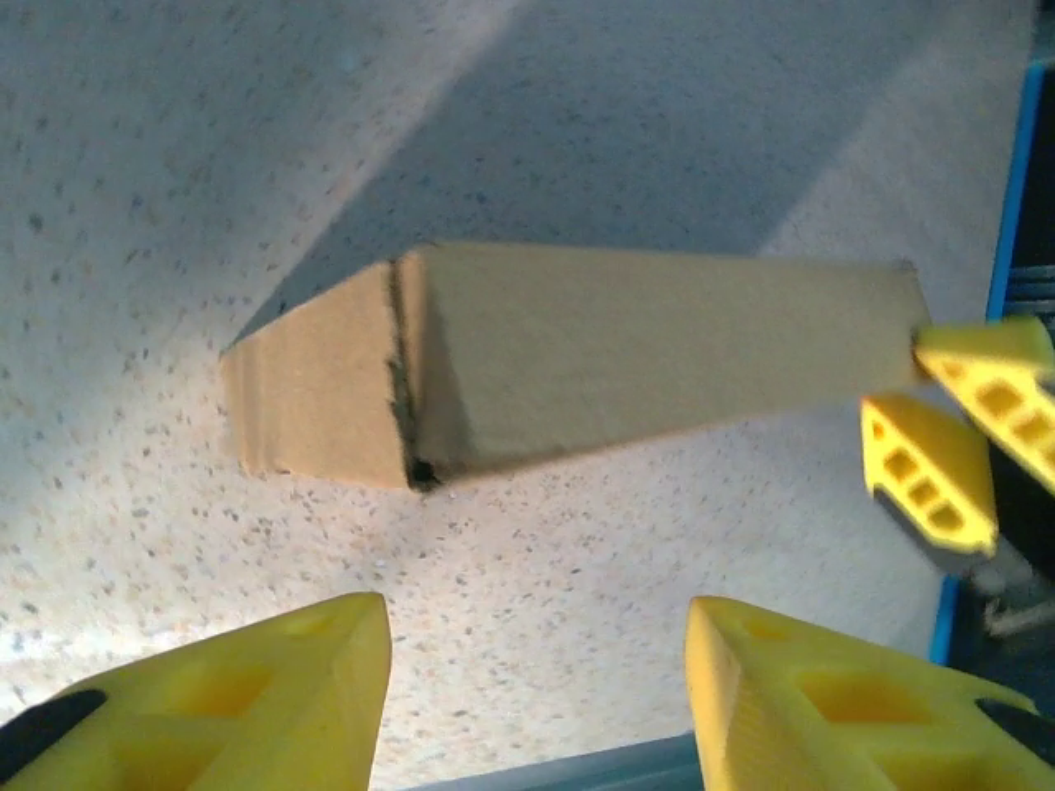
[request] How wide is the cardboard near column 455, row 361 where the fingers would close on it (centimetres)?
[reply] 3.8
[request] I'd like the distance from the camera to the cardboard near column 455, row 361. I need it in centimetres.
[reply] 10.3
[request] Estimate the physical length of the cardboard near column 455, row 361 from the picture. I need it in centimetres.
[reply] 23.7
